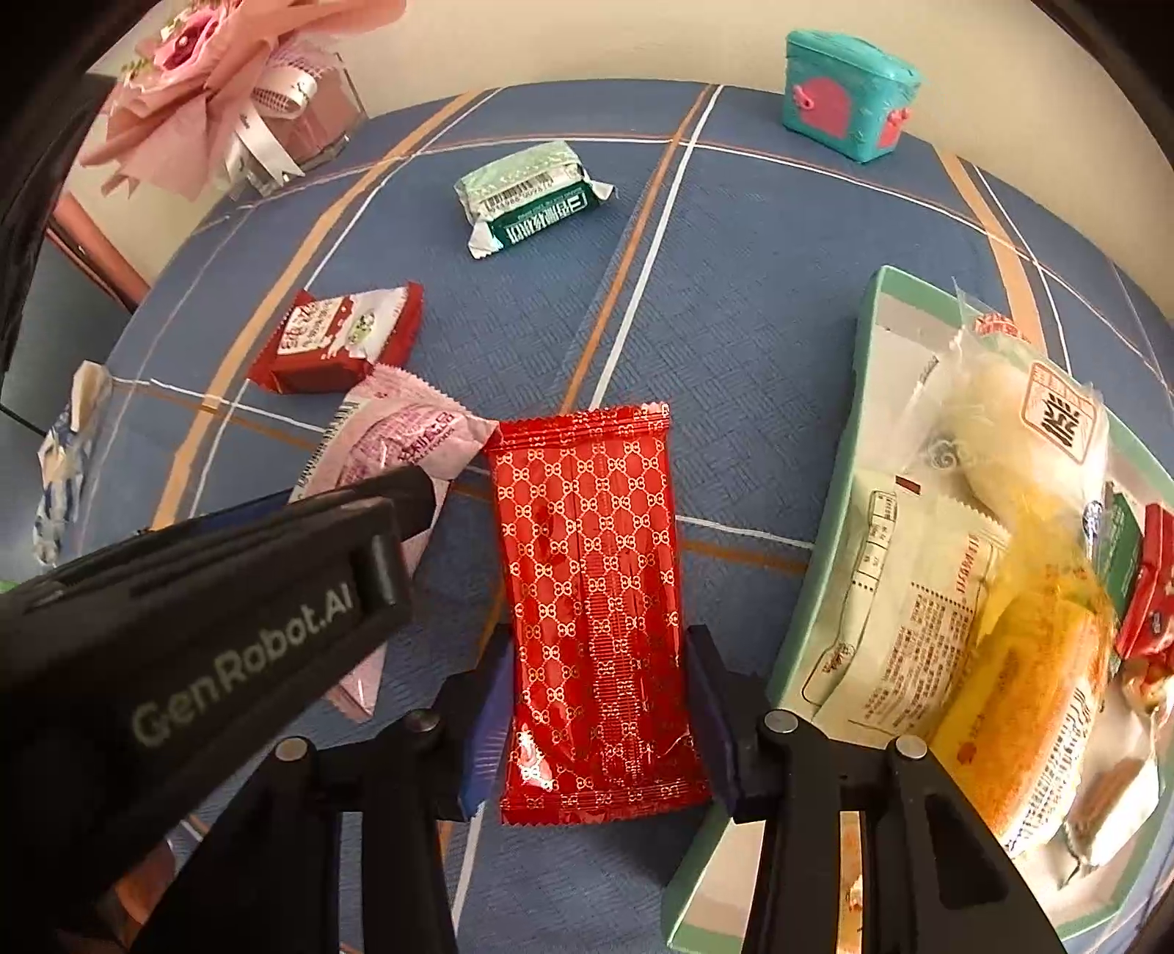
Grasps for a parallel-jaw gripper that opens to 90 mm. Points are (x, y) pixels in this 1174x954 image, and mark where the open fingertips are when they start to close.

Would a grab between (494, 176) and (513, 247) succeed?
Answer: Yes

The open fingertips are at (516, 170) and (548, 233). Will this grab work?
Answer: Yes

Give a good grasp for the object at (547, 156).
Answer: [[452, 222], [619, 185]]

